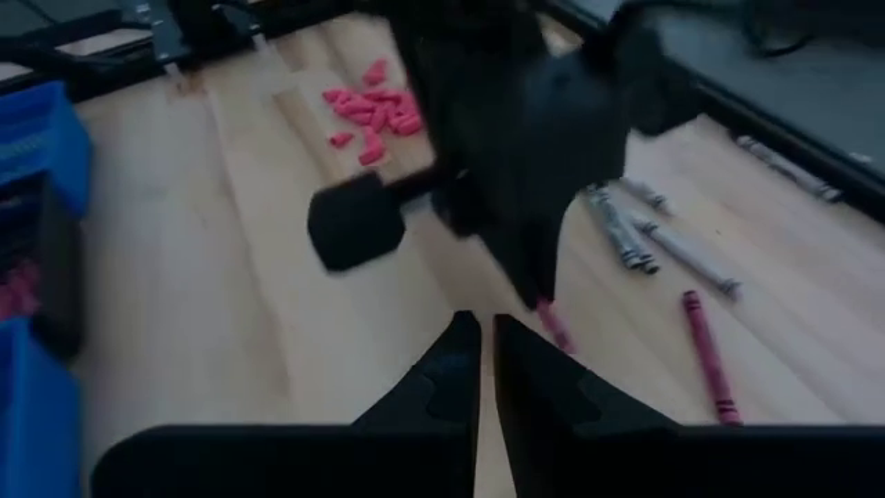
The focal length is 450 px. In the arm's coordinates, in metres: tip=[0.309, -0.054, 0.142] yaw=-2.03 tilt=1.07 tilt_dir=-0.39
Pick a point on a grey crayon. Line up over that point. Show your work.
Grey crayon: at (668, 240)
Going straight down, the gripper lands at: (504, 486)
Gap right in the image ≈ 0.118 m
Gap up in the image ≈ 0.143 m
Image right, in the arm's axes = (cos(yaw), sin(yaw)) = (cos(-2.03), sin(-2.03)) = (-0.443, -0.896)
Image up, in the arm's axes = (-sin(yaw), cos(yaw)) = (0.896, -0.443)
Move = gap right * image right + gap up * image up = 0.118 * (-0.443, -0.896) + 0.143 * (0.896, -0.443) = (0.076, -0.169) m
New position = tip + move = (0.309, -0.054) + (0.076, -0.169) = (0.385, -0.223) m
Length of the move = sqrt(0.076^2 + (-0.169)^2) = 0.185 m
Lined up before the move (within 0.02 m)? 0.185 >= 0.02, so no
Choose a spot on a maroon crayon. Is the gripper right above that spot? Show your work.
Maroon crayon: at (711, 361)
Going straight down, the gripper lands at: (504, 486)
Gap right in the image ≈ 0.117 m
Gap up in the image ≈ 0.058 m
Image right, in the arm's axes = (cos(yaw), sin(yaw)) = (cos(-2.03), sin(-2.03)) = (-0.443, -0.896)
Image up, in the arm's axes = (-sin(yaw), cos(yaw)) = (0.896, -0.443)
Move = gap right * image right + gap up * image up = 0.117 * (-0.443, -0.896) + 0.058 * (0.896, -0.443) = (0.000, -0.131) m
New position = tip + move = (0.309, -0.054) + (0.000, -0.131) = (0.309, -0.185) m
Length of the move = sqrt(0.000^2 + (-0.131)^2) = 0.131 m
Lined up (within 0.02 m)? 0.131 >= 0.02, so no
